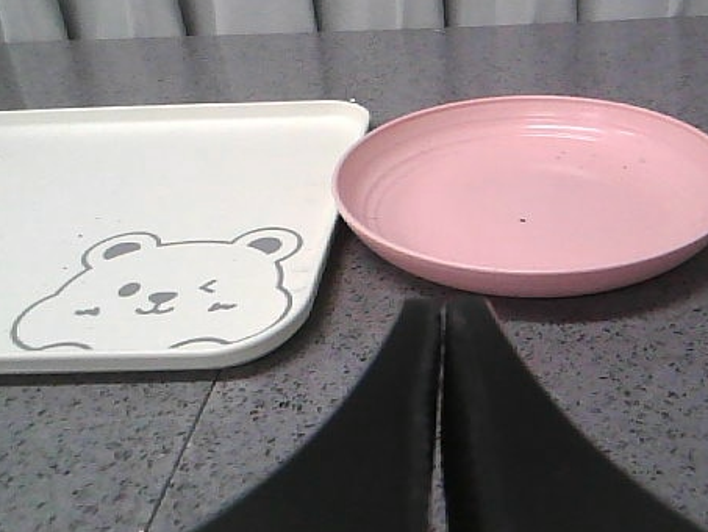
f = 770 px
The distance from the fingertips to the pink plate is 29.4 cm.
